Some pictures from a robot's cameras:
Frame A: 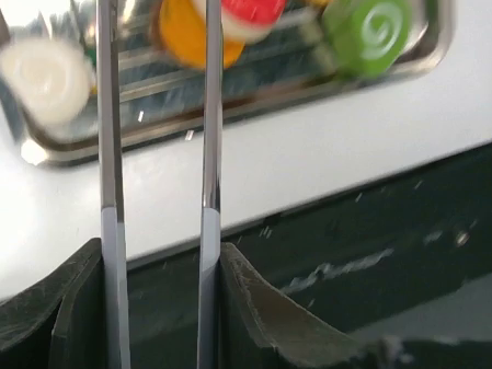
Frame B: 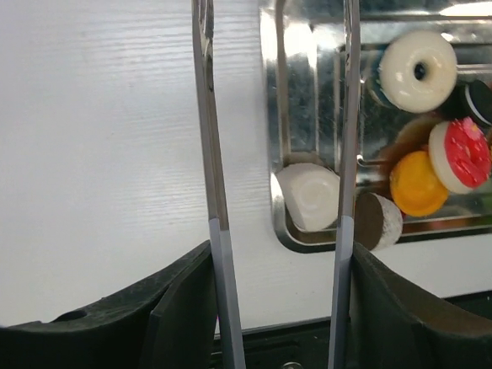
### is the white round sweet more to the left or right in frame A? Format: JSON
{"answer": "left"}

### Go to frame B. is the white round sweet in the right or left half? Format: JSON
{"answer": "right"}

